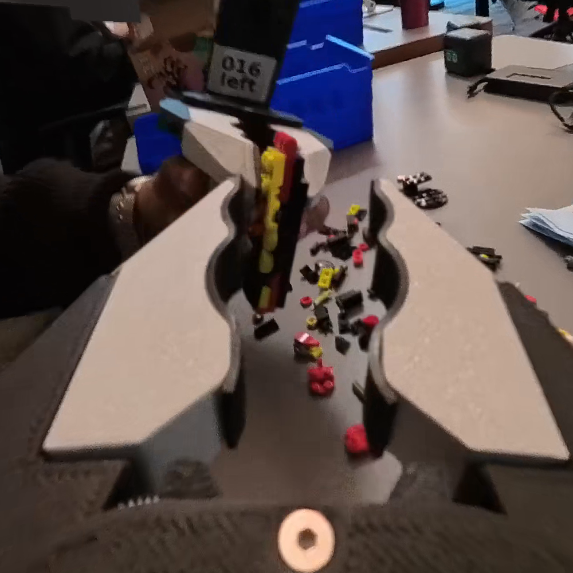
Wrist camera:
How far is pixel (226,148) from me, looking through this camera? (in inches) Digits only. 7
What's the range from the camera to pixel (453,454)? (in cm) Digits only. 7
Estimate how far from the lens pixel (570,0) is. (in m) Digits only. 1.95
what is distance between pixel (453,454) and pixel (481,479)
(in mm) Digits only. 4
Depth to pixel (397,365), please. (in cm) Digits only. 8
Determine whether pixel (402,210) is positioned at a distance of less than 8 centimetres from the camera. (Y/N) N
